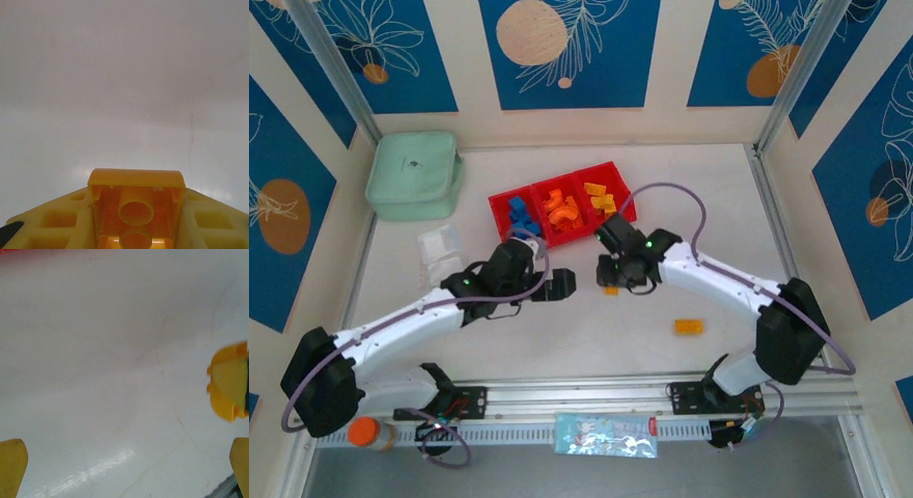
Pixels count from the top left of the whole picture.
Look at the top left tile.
Prompt: Depth of the yellow-orange lego @ (135, 210) from the viewer? Tell me briefly.
Response: The yellow-orange lego @ (135, 210) sits about 7.9 cm away.

Prompt: Depth of the spot at pixel (161, 38) from the viewer? Tell me briefly.
Response: The spot at pixel (161, 38) sits about 17.4 cm away.

Prompt: Depth of the spot at pixel (162, 1) from the viewer? Tell me briefly.
Response: The spot at pixel (162, 1) sits about 16.9 cm away.

Prompt: Depth of the spot at pixel (159, 29) from the viewer? Tell me briefly.
Response: The spot at pixel (159, 29) sits about 17.3 cm away.

Prompt: Depth of the spot at pixel (154, 98) from the viewer? Tell me briefly.
Response: The spot at pixel (154, 98) sits about 18.4 cm away.

Prompt: Depth of the spot at pixel (59, 86) from the viewer? Tell me briefly.
Response: The spot at pixel (59, 86) sits about 20.7 cm away.

Prompt: Out of the spot at pixel (20, 65) and the spot at pixel (168, 81), which is closer in? Tell me briefly.
Response: The spot at pixel (168, 81) is nearer the lens.

